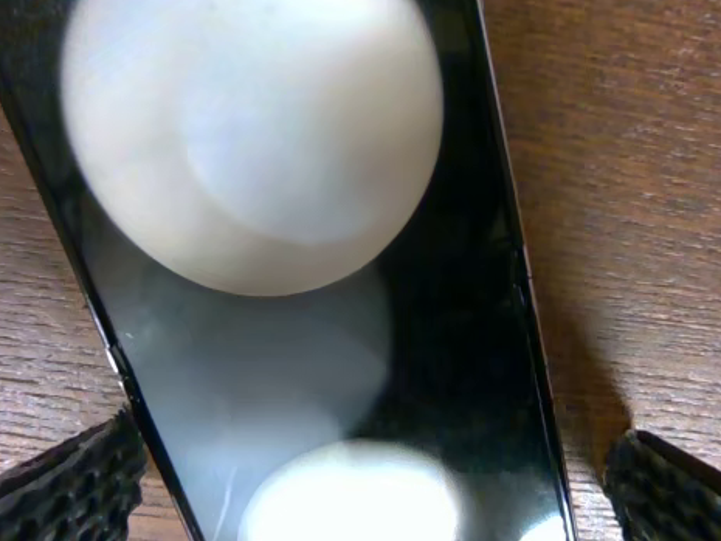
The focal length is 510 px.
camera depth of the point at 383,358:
8.8 centimeters
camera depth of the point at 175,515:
10.5 centimeters
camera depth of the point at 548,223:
8.5 centimeters
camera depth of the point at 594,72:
8.0 centimeters
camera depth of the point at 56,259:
9.4 centimeters
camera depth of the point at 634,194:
8.3 centimeters
